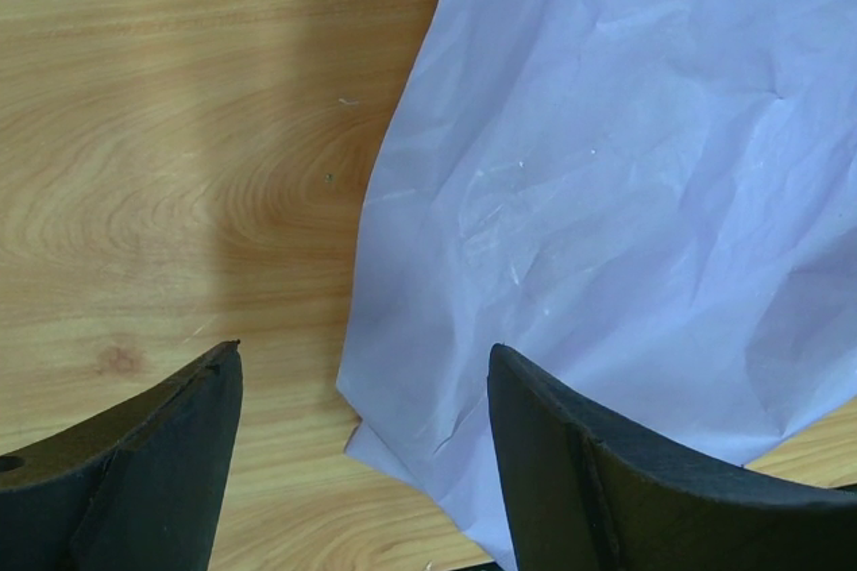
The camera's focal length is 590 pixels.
Depth-wise, along the approach, the paper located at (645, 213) lies in front of the fingers by 4 centimeters.
Seen from the wrist camera, the paper is offset from the fingertips by 8 centimeters to the right.
